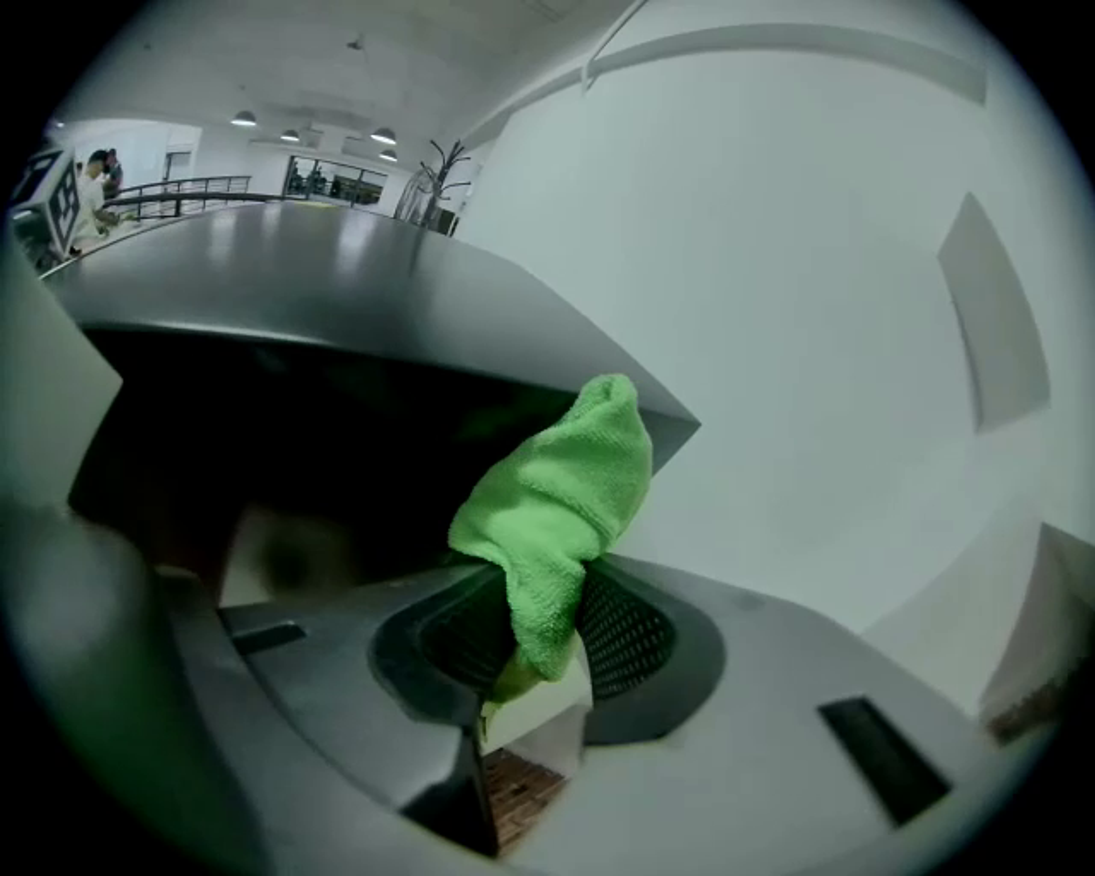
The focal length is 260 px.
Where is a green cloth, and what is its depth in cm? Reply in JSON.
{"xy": [556, 503], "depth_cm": 9.1}
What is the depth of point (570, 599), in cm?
8.5
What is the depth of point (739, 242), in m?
0.326
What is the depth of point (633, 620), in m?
0.064
